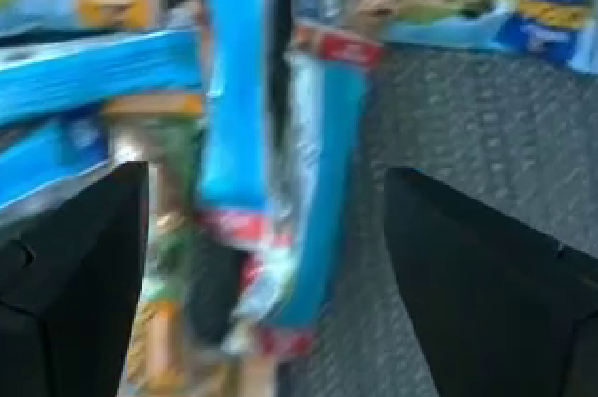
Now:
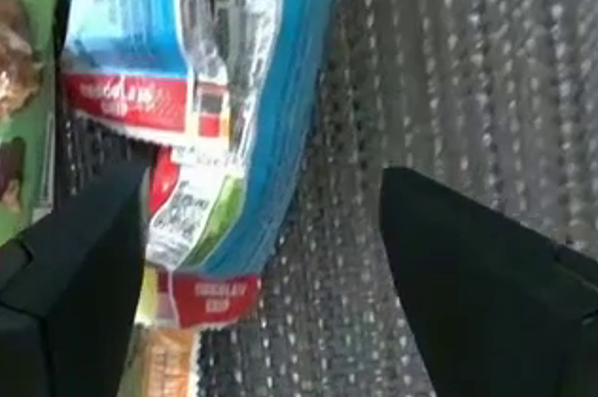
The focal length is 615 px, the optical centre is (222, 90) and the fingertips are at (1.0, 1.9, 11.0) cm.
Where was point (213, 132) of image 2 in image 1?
[280, 243]
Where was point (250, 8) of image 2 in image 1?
[301, 173]
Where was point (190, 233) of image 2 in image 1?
[266, 301]
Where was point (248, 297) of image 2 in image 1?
[304, 341]
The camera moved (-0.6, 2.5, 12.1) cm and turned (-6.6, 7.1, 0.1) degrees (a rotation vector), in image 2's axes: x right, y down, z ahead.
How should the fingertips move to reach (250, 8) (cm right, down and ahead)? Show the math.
Same point in image 1: (301, 173)
Lens distortion: small
With the camera's turn undone = (301, 173) rotated by (6.6, -7.1, -0.1) degrees = (224, 101)
Shift in y = 101 - 8 = 93 px
Pixels from centre = 101 - 90 = 11 px
Depth = (focal length * move down - pixels from centre * move ahead) / shift = (615 * 2.5 - 11 * 12.1) / 93 = (1537.5 - 133.1) / 93 = 1404.4 / 93 = 15.1 cm
Right of the camera = (x - centre x) * depth / focal length = (250 - 222) * 15.1 / 615 = 0.7 cm
Down from the camera = (y - centre y) * depth / focal length = (8 - 90) * 15.1 / 615 = -2.0 cm
Offset = (right, down, depth) - fingertips = (0.7, -2.0, 15.1) - (1.0, 1.9, 11.0) = (-0.3, -3.9, 4.1) cm
If I closed now, would that point be between the fingertips? no
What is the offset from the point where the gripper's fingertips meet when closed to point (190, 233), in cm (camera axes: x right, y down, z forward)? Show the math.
Same point in image 1: (266, 301)
Lens distortion: small
With the camera's turn undone = (266, 301) rotated by (6.6, -7.1, -0.1) degrees = (190, 224)
Shift in y = 224 - 233 = -9 px, too small to triangulate
Depth ~ 14.9 cm
Right of the camera = (x - centre x) * depth / focal length = (190 - 222) * 14.9 / 615 = -0.8 cm
Down from the camera = (y - centre y) * depth / focal length = (233 - 90) * 14.9 / 615 = 3.5 cm
Offset = (right, down, depth) - fingertips = (-0.8, 3.5, 14.9) - (1.0, 1.9, 11.0) = (-1.8, 1.6, 3.9) cm
If I closed now, would that point be between the fingertips? no
